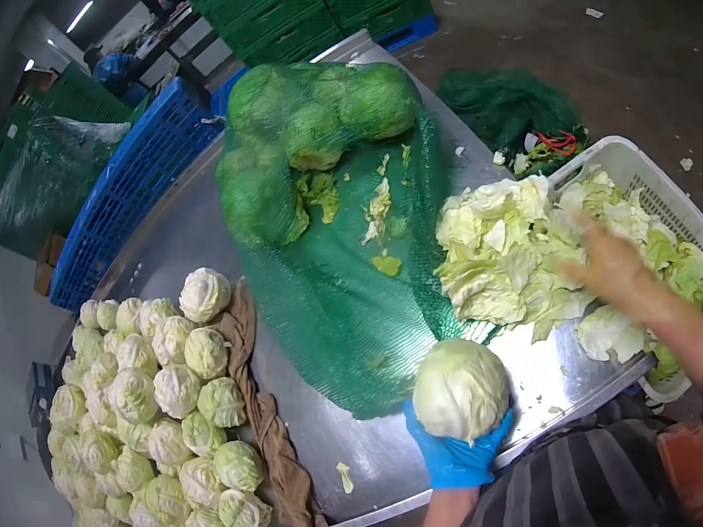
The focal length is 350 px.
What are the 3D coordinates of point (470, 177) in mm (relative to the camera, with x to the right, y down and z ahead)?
(219, -165, 608)

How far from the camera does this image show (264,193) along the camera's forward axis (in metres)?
0.648

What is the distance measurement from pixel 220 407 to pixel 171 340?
0.222 meters

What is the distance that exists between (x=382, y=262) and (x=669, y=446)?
52.2cm

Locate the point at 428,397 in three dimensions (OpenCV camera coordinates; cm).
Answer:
(8.0, 14.6, 34.8)

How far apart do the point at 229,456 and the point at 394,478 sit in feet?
1.019

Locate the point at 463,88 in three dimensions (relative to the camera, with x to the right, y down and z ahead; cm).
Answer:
(36.7, -63.4, 107.3)

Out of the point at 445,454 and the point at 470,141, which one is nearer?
the point at 445,454

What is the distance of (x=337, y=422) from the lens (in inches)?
22.36

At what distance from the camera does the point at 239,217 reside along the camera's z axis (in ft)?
2.152

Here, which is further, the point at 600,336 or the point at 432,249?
the point at 432,249

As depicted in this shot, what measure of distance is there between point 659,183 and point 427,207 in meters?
0.658

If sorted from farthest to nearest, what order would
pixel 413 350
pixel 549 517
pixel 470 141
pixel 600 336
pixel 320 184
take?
pixel 320 184, pixel 470 141, pixel 413 350, pixel 600 336, pixel 549 517

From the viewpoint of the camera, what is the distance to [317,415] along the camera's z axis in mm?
592

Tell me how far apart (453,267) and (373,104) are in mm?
338

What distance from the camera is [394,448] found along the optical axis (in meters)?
0.511

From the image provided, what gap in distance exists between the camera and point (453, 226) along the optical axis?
22.08 inches

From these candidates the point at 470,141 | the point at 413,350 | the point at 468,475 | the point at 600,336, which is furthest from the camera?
the point at 470,141

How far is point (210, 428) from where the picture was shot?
2.000 feet

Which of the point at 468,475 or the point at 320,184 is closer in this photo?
the point at 468,475

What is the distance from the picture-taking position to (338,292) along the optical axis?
0.600 m

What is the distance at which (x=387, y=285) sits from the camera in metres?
0.591

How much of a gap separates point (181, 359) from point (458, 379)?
2.133 ft
